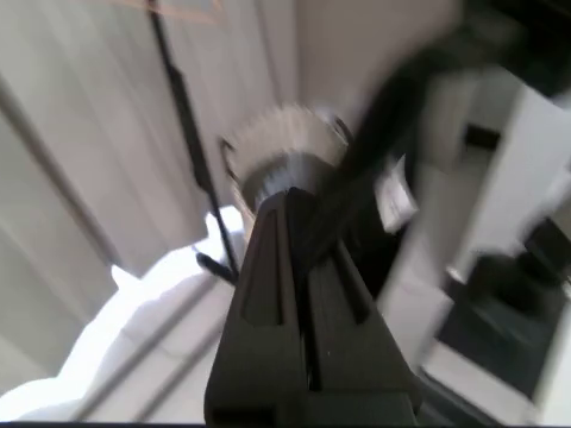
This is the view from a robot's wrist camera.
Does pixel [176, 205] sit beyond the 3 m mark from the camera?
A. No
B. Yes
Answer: A
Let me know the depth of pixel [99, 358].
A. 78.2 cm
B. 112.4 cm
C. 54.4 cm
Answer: B
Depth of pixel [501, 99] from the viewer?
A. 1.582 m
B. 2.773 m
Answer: A
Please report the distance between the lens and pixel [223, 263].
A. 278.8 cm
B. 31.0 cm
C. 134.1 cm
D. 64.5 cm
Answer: C
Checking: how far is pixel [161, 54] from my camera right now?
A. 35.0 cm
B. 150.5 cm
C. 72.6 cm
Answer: C
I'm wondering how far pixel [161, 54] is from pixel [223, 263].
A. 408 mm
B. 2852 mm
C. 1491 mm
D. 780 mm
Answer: D
